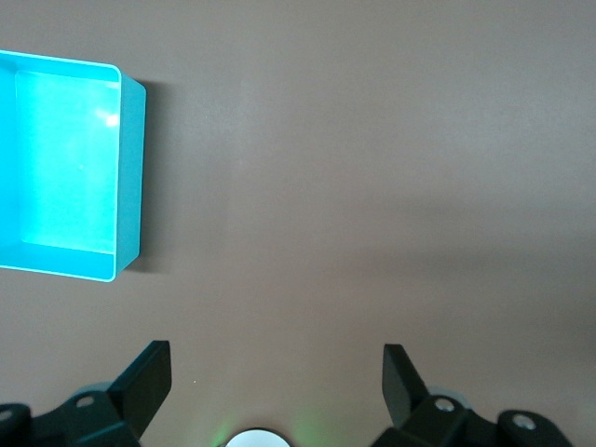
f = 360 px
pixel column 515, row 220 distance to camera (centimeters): 63
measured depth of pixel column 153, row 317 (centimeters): 68
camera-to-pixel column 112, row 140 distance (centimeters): 62
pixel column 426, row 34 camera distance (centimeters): 57
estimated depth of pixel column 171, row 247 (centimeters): 65
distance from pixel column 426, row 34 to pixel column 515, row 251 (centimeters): 40
